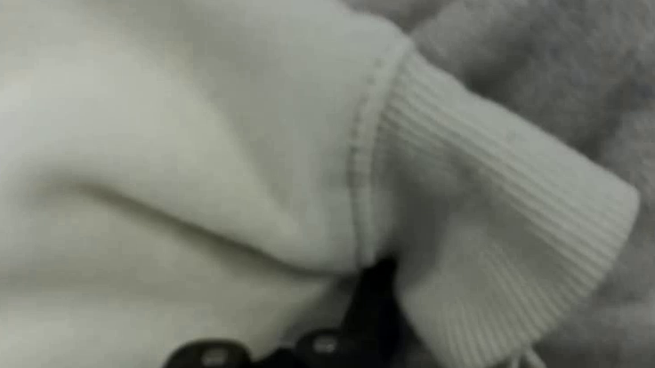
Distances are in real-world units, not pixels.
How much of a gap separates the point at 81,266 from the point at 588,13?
0.112m

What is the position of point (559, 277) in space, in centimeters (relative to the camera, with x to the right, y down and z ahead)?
(4.0, 1.6, 10.9)

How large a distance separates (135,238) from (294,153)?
0.038m

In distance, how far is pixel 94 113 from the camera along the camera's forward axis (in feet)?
0.423

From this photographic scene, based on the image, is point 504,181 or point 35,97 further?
point 35,97

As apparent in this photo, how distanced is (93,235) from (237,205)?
0.030 meters

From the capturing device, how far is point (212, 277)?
0.138 meters

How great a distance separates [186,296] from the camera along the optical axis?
5.43 inches

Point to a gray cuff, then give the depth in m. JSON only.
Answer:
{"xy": [513, 223], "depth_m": 0.112}

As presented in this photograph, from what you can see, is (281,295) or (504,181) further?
(281,295)

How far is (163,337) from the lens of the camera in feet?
0.452

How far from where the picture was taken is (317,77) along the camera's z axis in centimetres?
12.0

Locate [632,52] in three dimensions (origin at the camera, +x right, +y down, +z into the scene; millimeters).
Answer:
(59, -26, 122)

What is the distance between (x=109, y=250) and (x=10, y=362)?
0.030 m

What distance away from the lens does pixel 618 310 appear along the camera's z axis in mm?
130

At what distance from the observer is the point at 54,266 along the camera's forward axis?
136 mm

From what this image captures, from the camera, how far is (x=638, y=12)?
0.122 m
